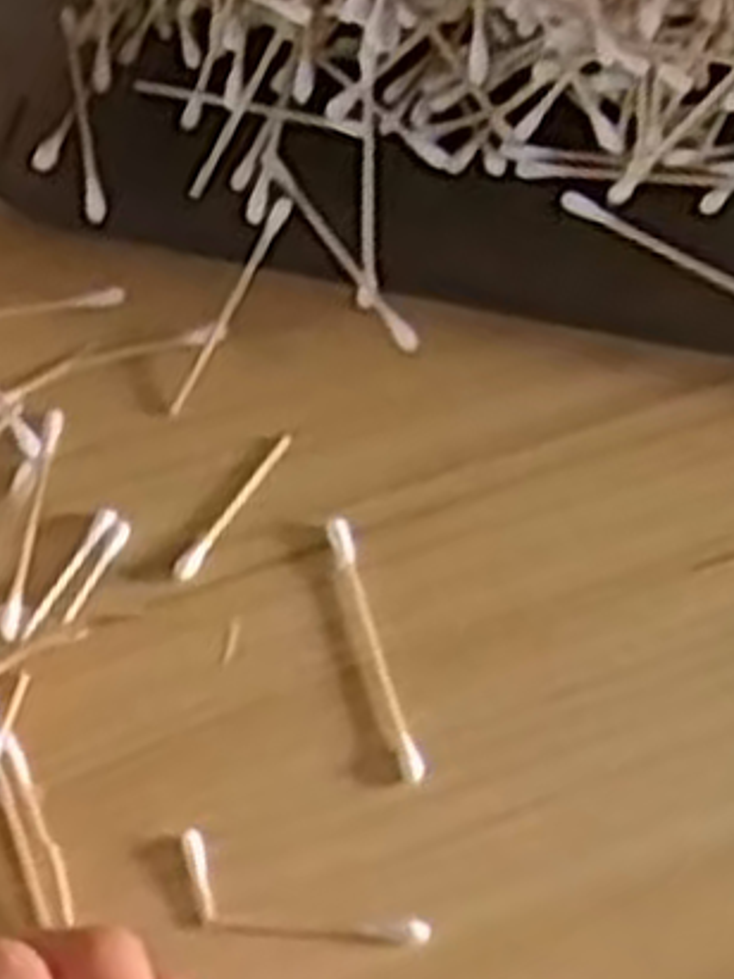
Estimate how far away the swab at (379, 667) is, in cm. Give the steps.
Endpoints: (329, 519), (413, 786)
Actual span ≈ 7.0 cm
Span in the image = √((413 − 329)² + (786 − 519)²) = 280 px
Focal length ≈ 1830 px
Depth = focal length × actual span / span in the image = 1830 × 7.0 / 280 = 45.8 cm
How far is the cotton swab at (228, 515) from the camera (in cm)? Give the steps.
Endpoints: (289, 433), (175, 582)
Actual span ≈ 4.9 cm
Span in the image = √((289 − 175)² + (582 − 433)²) = 188 px
Depth = focal length × actual span / span in the image = 1830 × 4.9 / 188 = 47.7 cm
